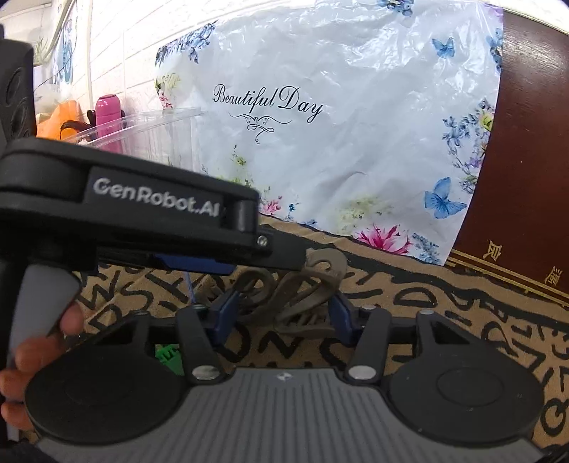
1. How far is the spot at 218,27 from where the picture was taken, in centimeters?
25.2
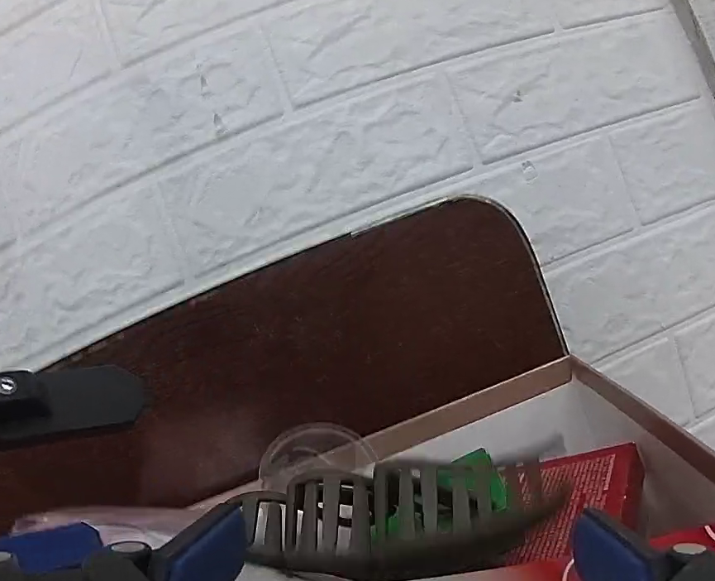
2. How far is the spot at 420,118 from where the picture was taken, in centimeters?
38.2
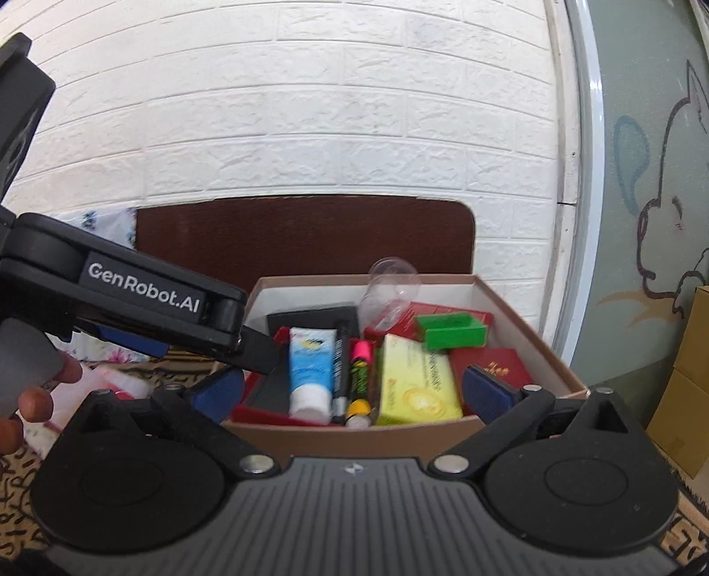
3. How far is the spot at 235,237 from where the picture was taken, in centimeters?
41.6
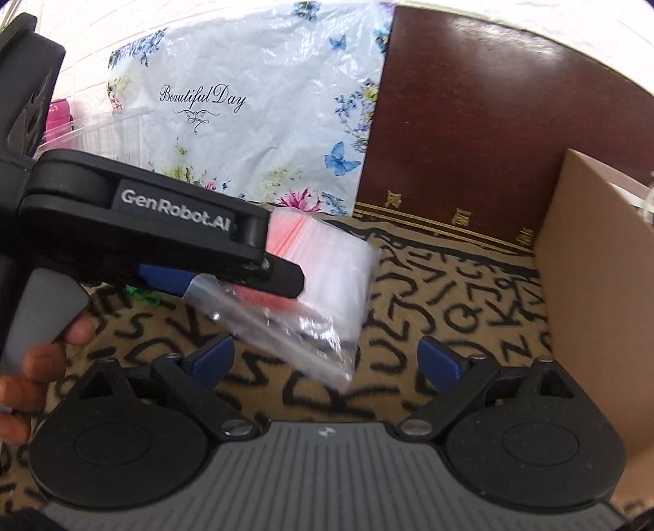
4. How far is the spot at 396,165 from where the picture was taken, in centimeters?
29.3
